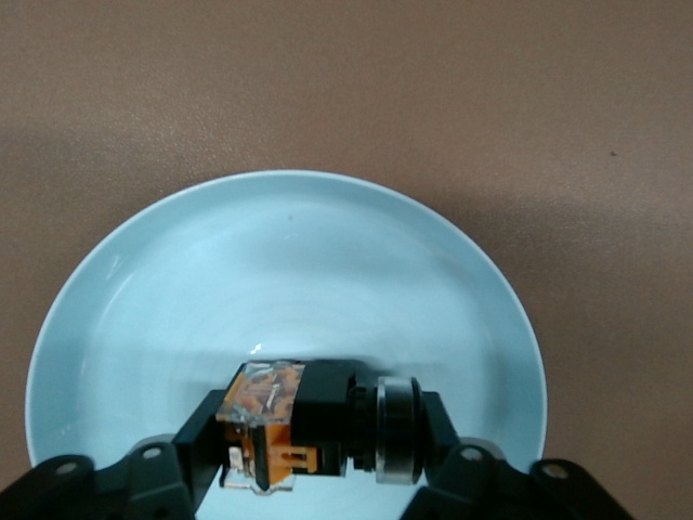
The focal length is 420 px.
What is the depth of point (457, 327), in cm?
15.6
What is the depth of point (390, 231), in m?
0.15
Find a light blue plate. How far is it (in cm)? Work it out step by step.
Position in the image: (265, 264)
Edges: (47, 318), (528, 320)
Span in pixels = √((528 - 47)² + (320 - 318)²) = 481 px
True span ≈ 16.4 cm
Depth = focal length · true span / span in pixels = 420 · 16.4 / 481 = 14.3 cm
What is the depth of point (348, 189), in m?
0.14
